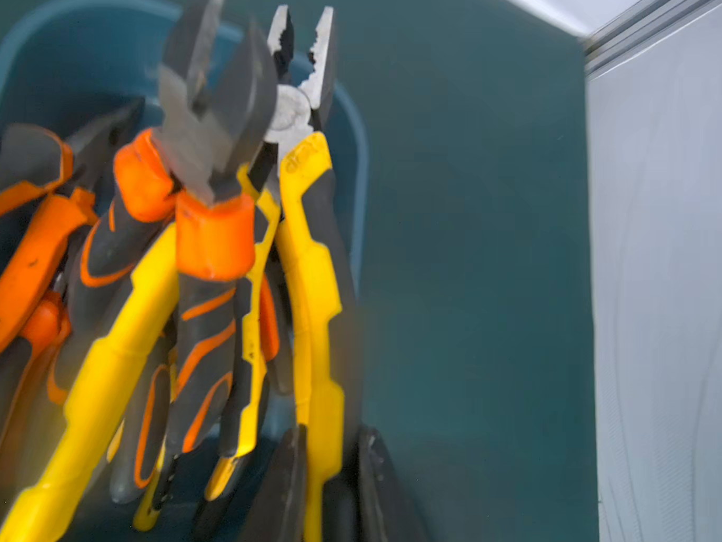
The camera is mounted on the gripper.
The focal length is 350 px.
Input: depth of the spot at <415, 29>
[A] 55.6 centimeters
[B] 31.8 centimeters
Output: B
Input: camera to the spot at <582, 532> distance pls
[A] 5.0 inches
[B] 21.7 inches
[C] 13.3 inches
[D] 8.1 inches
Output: C
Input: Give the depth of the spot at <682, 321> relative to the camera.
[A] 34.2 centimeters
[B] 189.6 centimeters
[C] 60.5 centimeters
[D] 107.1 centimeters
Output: A
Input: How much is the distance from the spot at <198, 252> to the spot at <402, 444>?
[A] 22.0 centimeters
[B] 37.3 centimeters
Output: A
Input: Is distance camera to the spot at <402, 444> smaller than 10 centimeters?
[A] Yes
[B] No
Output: B
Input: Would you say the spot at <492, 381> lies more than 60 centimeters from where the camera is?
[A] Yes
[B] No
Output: B
